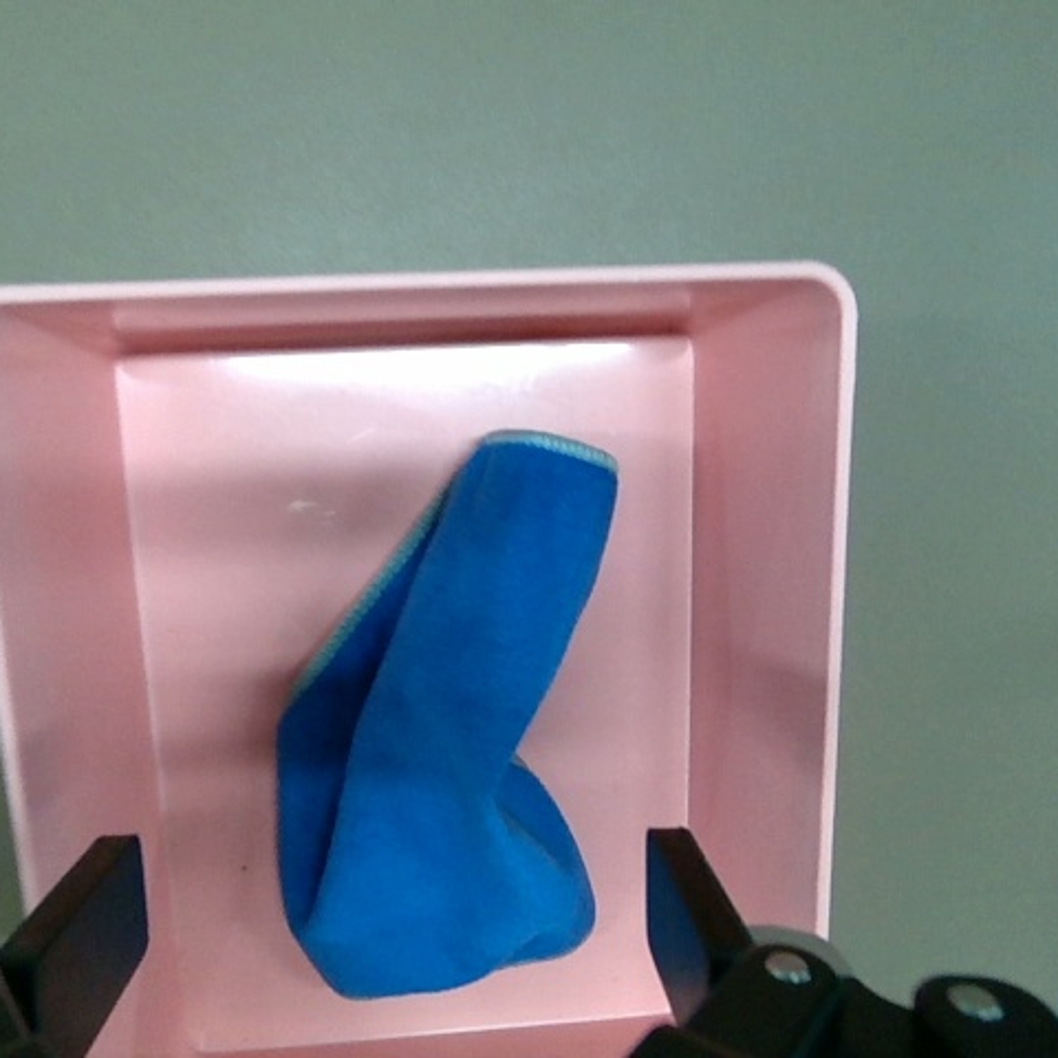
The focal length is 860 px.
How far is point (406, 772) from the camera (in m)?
0.304
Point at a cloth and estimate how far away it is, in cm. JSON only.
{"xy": [439, 728], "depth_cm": 29.3}
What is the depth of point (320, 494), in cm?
32.8
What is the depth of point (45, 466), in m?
0.258
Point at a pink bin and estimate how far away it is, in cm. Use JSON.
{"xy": [406, 296], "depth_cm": 23.6}
